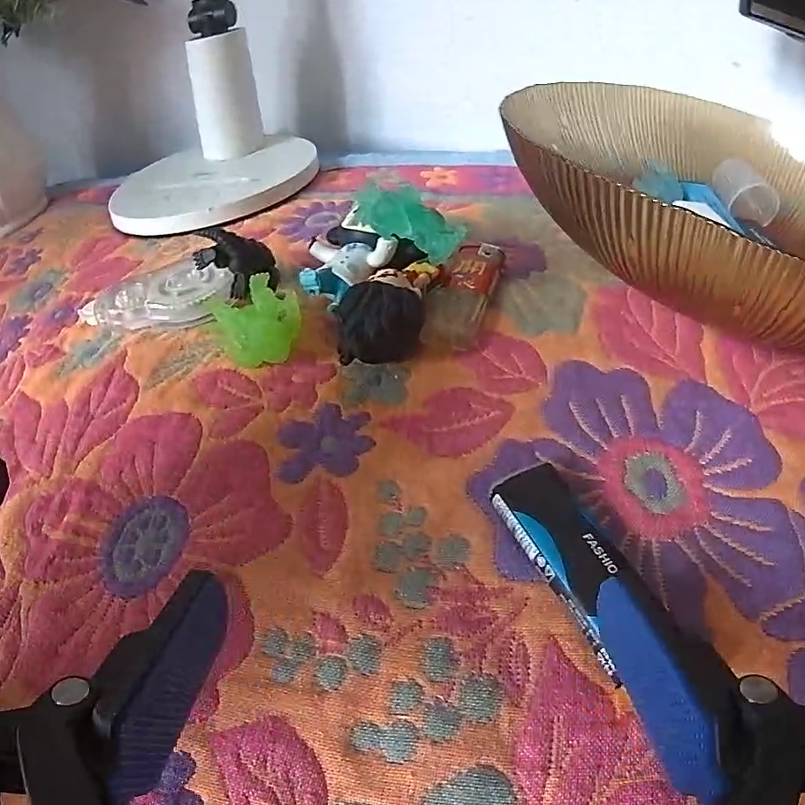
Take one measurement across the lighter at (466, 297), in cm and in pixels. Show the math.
Actual size ≈ 2.4 cm
Opposite edges: (434, 286), (487, 305)
Size in the image = √((487 − 434)² + (305 − 286)²) = 56 px
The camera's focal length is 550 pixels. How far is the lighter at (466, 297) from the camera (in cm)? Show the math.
Distance = focal length × actual size ÷ size in the image = 550 × 2.4 ÷ 56 = 23.6 cm
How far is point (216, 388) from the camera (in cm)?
20.2
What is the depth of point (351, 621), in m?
0.14
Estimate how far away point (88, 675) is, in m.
0.12
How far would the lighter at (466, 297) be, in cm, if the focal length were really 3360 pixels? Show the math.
Distance = focal length × actual size ÷ size in the image = 3360 × 2.4 ÷ 56 = 144.0 cm
